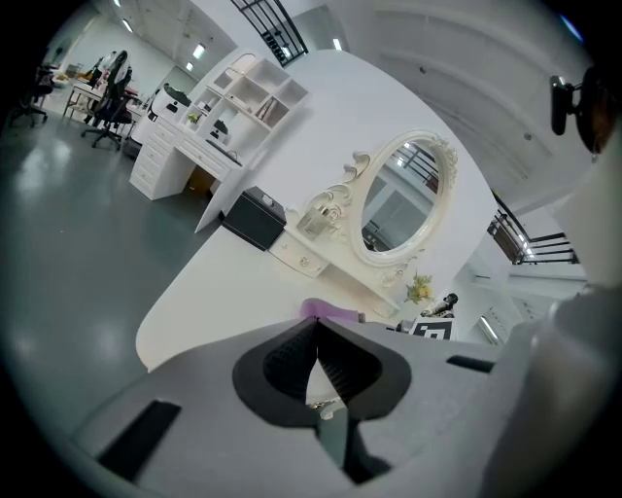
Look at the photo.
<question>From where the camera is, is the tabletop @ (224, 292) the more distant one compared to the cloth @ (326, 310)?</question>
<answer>no</answer>
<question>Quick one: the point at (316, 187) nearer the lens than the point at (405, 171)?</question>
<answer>yes</answer>
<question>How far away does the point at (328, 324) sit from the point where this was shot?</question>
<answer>approx. 9.4 cm</answer>
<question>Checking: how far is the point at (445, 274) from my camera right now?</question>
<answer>approx. 82.7 cm</answer>
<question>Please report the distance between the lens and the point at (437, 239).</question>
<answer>approx. 75.2 cm</answer>
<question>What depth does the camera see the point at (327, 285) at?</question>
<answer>approx. 49.5 cm</answer>
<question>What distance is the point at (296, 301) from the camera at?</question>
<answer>approx. 29.8 cm</answer>
